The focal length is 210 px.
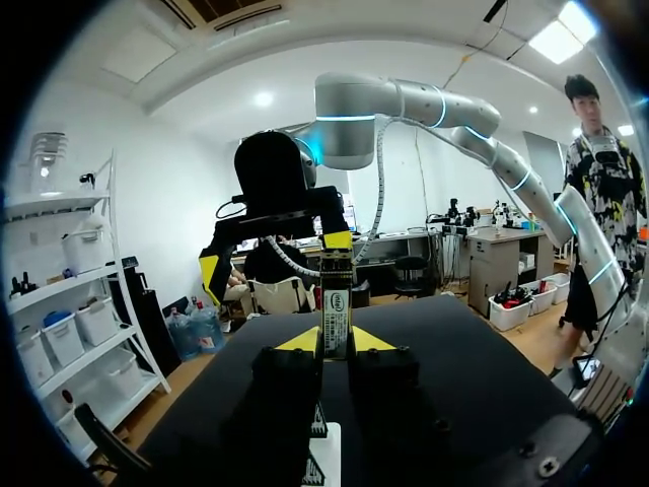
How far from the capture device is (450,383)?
0.893 feet

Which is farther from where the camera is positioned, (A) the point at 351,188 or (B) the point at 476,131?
(A) the point at 351,188

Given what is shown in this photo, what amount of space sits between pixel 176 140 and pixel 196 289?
1.903 meters

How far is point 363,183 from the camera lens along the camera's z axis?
2.896 m

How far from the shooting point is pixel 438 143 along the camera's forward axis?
2676mm

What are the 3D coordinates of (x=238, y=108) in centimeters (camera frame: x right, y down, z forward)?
(-115.1, -168.4, 197.4)

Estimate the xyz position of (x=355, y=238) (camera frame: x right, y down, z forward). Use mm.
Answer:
(256, -112, 2611)

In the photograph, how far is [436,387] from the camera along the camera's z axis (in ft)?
0.898

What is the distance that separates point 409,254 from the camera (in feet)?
8.731

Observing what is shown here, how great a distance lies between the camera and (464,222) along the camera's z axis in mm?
1818

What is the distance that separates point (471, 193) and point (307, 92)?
8.726 ft

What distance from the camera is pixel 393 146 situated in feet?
9.160

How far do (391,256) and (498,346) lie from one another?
2524mm

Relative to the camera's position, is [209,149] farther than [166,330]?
Yes

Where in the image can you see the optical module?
[335,296]

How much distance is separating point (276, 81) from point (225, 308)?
2.612 meters

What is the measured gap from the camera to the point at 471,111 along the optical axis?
0.327 metres

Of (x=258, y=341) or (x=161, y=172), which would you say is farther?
(x=161, y=172)
